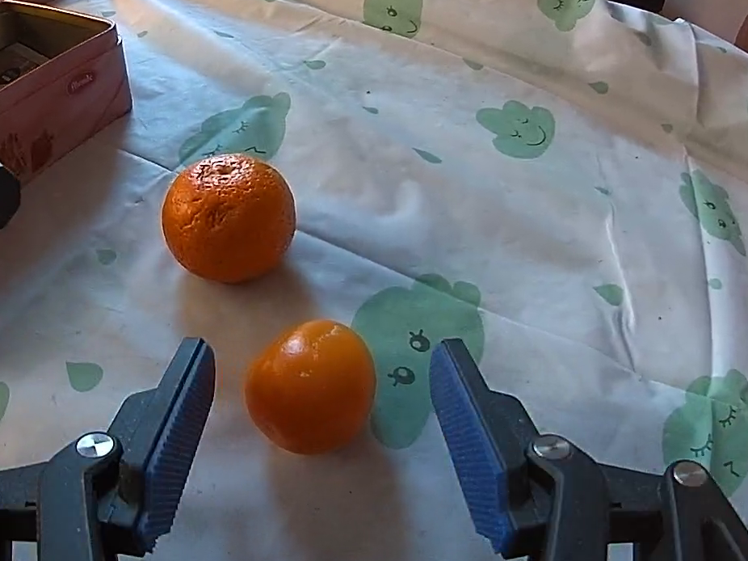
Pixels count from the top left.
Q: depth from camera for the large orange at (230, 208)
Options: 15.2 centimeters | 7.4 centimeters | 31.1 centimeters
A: 15.2 centimeters
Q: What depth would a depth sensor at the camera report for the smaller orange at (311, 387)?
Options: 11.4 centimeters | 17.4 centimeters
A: 11.4 centimeters
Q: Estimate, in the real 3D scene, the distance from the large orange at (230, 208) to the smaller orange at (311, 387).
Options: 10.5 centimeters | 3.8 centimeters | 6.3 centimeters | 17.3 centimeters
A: 6.3 centimeters
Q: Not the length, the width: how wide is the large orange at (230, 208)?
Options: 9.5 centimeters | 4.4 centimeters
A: 4.4 centimeters
